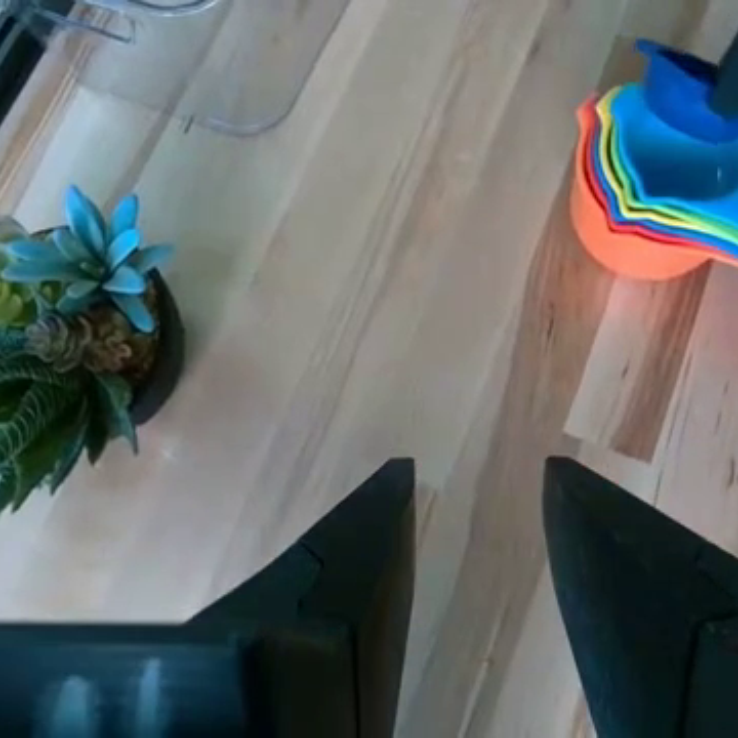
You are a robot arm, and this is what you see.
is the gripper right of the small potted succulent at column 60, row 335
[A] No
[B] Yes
[B] Yes
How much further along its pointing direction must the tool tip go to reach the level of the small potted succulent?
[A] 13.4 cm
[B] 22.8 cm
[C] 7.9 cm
[A] 13.4 cm
